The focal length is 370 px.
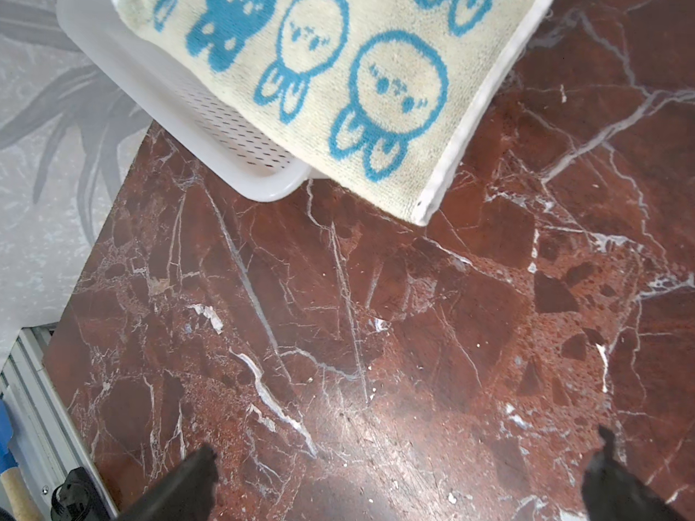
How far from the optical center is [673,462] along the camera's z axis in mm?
188

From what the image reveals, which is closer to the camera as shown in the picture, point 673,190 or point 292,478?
point 673,190

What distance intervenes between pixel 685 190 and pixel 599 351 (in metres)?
0.103

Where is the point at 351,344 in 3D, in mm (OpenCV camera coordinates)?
(5, 64, 304)

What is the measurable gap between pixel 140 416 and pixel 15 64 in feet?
1.201

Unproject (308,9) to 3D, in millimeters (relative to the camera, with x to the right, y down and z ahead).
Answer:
(-21, -135, 214)

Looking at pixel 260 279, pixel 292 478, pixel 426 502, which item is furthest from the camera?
pixel 260 279

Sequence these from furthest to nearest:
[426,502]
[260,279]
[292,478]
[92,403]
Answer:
[92,403] → [260,279] → [292,478] → [426,502]

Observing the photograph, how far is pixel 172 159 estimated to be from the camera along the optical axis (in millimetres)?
444

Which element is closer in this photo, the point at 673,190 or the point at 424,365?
the point at 673,190

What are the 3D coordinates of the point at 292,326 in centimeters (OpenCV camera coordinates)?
(-4.6, 5.4, 33.6)

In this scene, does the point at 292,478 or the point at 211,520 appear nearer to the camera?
the point at 292,478

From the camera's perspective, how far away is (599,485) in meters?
0.079

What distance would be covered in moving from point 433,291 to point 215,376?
23.5cm

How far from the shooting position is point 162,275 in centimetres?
43.5

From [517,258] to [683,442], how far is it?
13.3 centimetres

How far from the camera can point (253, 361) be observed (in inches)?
14.04

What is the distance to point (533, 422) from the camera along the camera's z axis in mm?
228

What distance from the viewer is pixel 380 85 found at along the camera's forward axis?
0.650ft

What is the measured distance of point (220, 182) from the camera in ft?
1.313

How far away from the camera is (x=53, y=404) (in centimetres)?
52.6

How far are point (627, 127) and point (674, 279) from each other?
0.302 ft

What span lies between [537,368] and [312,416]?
0.185 metres
